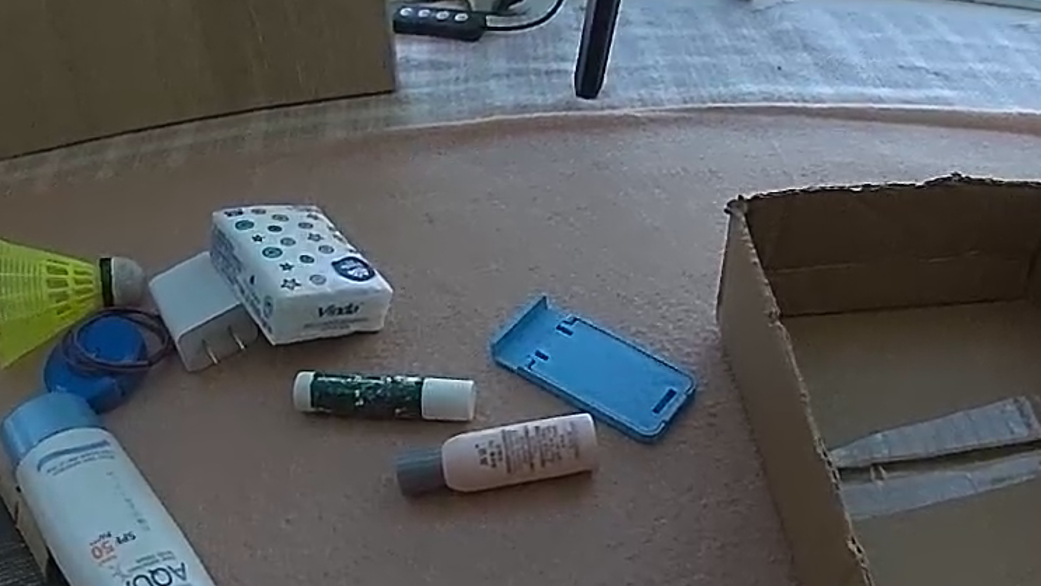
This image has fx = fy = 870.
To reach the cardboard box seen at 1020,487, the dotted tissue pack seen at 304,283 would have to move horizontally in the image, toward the right.
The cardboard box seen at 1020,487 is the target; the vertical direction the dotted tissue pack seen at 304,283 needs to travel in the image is down.
